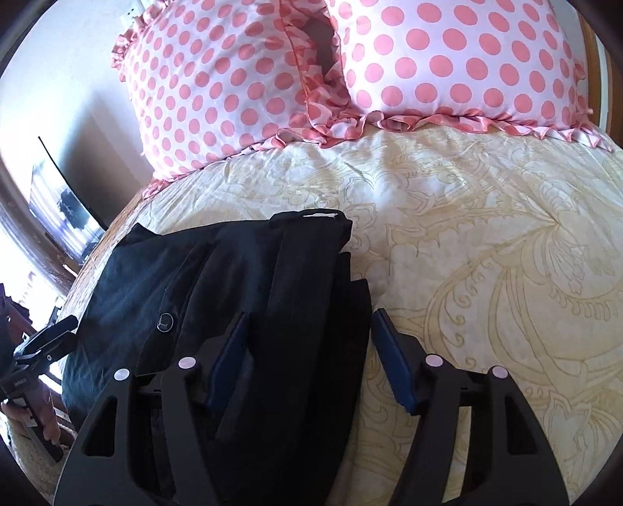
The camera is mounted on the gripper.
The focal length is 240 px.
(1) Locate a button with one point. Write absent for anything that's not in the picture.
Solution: (x=164, y=322)
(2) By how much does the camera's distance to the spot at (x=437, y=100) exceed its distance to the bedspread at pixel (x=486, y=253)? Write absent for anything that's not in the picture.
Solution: 99 mm
